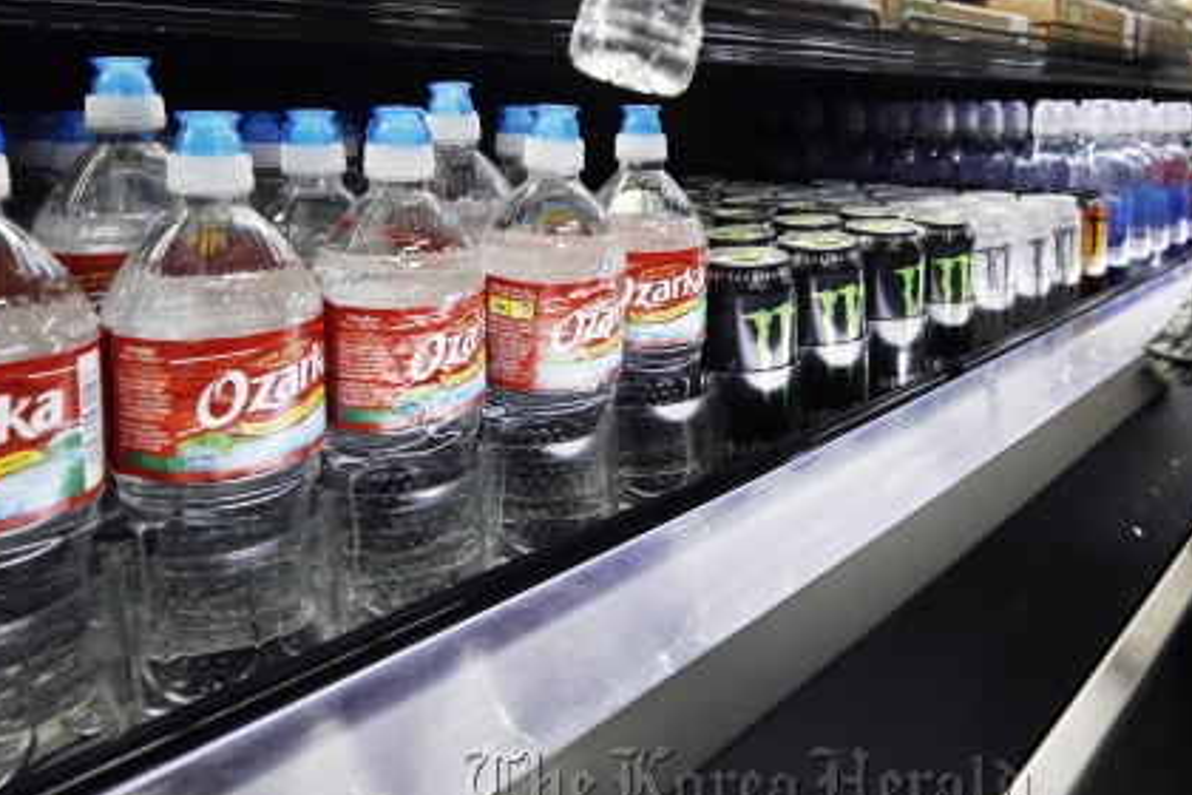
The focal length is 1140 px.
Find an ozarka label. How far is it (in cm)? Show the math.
Location: (217, 404)
Endpoints: (117, 421), (322, 384)
Size in the image = sqrt((322 - 117)^2 + (421 - 384)^2) = 208 px
Real size: about 7.4 cm
Depth = focal length * real size / size in the image = 1140 * 7.4 / 208 = 40.6 cm
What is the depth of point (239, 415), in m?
0.41
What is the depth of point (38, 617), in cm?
43.2
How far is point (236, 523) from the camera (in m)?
0.49
